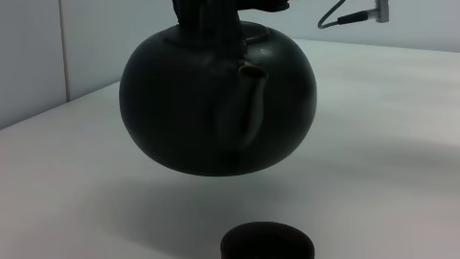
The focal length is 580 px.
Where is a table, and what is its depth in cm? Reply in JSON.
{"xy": [18, 195], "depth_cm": 46.4}
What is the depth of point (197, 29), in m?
0.360
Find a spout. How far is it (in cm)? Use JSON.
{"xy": [245, 100], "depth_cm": 32.3}
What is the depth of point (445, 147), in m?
0.516
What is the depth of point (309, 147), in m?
0.529
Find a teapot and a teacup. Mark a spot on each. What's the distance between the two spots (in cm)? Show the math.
Teapot: at (217, 104), depth ≈ 32.7 cm
Teacup: at (265, 249), depth ≈ 34.3 cm
Gap in the image plane ≈ 9.1 cm
Depth gap = 34.3 - 32.7 = 1.6 cm
Straight-line distance = √(gap in the image plane² + depth gap²) = √(9.1² + 1.6²) = 9.2 cm
